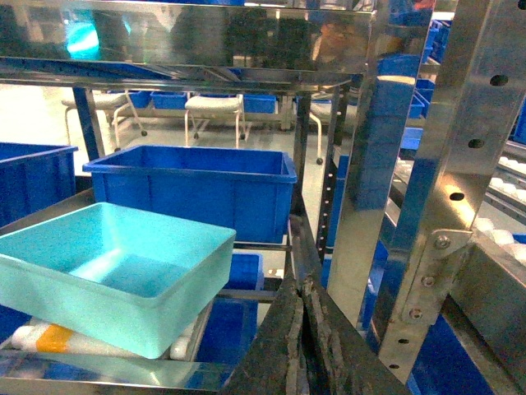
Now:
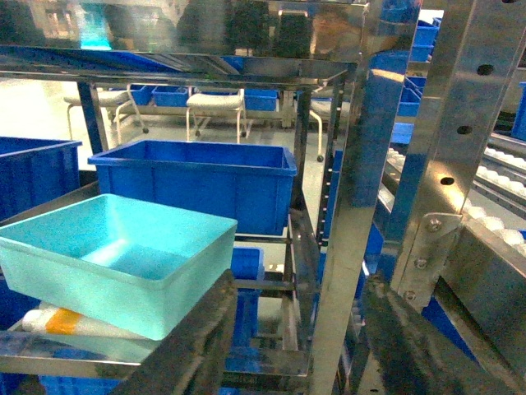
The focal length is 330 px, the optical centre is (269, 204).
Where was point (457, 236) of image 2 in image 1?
[466, 254]
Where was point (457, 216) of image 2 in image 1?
[467, 232]
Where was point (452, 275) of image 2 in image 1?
[461, 294]
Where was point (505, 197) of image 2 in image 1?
[512, 206]
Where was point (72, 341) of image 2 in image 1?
[64, 360]
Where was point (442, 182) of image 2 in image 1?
[451, 197]
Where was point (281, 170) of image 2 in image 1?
[281, 177]
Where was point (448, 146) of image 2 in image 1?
[458, 160]
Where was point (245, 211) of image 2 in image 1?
[244, 219]
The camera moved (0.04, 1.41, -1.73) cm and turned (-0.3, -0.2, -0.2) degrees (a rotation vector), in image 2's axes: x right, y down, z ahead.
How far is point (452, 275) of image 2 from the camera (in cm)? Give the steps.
In image 1: (461, 294)
Lens distortion: small
Corrected for the turn = (461, 294) rotated by (0.3, 0.2, 0.2) degrees = (462, 293)
Parallax in y = 293 − 275 = 18 px
Pixels from centre = 293 − 204 = 89 px
Depth = (focal length × move down − pixels from centre × move ahead) ÷ parallax = (330 × 1.41 − 89 × (-1.73)) ÷ 18 = (465.3 − (-153.97)) ÷ 18 = 619.27 ÷ 18 = 34.4 cm
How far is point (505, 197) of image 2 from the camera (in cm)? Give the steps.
In image 1: (512, 206)
Lens distortion: small
Corrected for the turn = (512, 206) rotated by (0.3, 0.2, 0.2) degrees = (514, 205)
Parallax in x = 514 − 505 = 9 px, too small to triangulate
Estimated depth ≈ 62.8 cm
